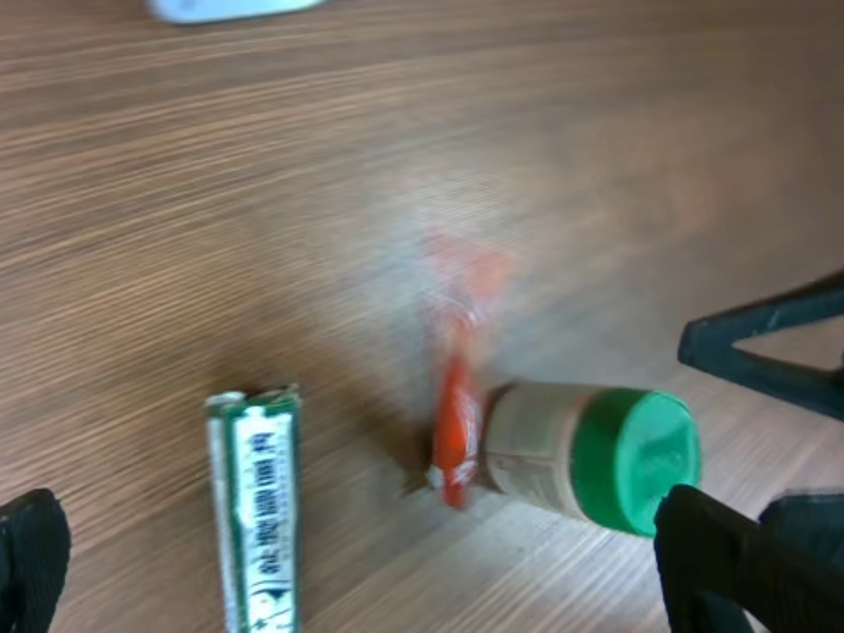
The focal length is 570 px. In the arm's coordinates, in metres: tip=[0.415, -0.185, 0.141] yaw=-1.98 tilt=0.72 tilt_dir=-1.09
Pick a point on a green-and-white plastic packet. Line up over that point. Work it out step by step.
Green-and-white plastic packet: pixel (252, 422)
Spot straight below the gripper: (178, 425)
Error right in the image: about 0.021 m
Error up in the image: about 0.004 m
Image right, in the arm's axes = (cos(yaw), sin(yaw)) = (cos(-1.98), sin(-1.98)) = (-0.398, -0.917)
Image up, in the arm's axes = (-sin(yaw), cos(yaw)) = (0.917, -0.398)
Move = error right * image right + error up * image up = 0.021 * (-0.398, -0.917) + 0.004 * (0.917, -0.398) = (-0.005, -0.021) m
New position = tip + move = (0.415, -0.185) + (-0.005, -0.021) = (0.410, -0.206) m
Distance to move = sqrt((-0.005)^2 + (-0.021)^2) = 0.022 m
Lined up before moving (within 0.02 m)? 0.022 >= 0.02, so no
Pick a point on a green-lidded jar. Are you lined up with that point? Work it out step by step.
Green-lidded jar: pixel (593, 447)
Spot straight below the gripper: (178, 425)
Error right in the image: about 0.164 m
Error up in the image: about -0.009 m
Image right, in the arm's axes = (cos(yaw), sin(yaw)) = (cos(-1.98), sin(-1.98)) = (-0.398, -0.917)
Image up, in the arm's axes = (-sin(yaw), cos(yaw)) = (0.917, -0.398)
Move = error right * image right + error up * image up = 0.164 * (-0.398, -0.917) + (-0.009) * (0.917, -0.398) = (-0.074, -0.147) m
New position = tip + move = (0.415, -0.185) + (-0.074, -0.147) = (0.341, -0.332) m
Distance to move = sqrt((-0.074)^2 + (-0.147)^2) = 0.165 m
Lined up (within 0.02 m)? 0.165 >= 0.02, so no
